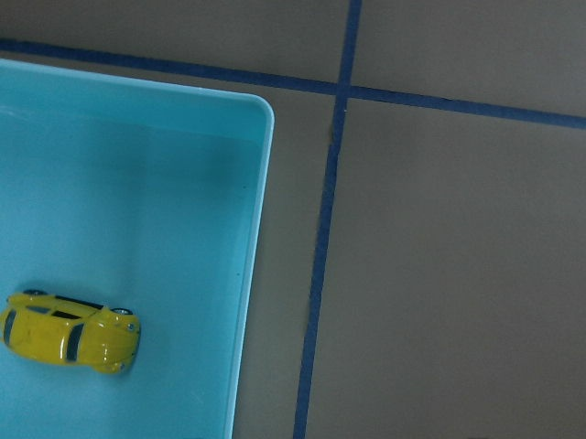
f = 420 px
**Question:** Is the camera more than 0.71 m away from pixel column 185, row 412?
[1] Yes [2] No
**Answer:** [2] No

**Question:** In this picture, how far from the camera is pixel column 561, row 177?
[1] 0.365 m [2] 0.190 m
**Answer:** [1] 0.365 m

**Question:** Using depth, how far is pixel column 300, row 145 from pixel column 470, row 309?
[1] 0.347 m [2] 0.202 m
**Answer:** [2] 0.202 m

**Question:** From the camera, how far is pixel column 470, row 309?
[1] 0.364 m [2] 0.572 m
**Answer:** [1] 0.364 m

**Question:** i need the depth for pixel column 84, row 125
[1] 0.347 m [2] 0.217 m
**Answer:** [1] 0.347 m

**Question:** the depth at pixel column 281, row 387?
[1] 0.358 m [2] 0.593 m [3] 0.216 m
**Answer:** [1] 0.358 m

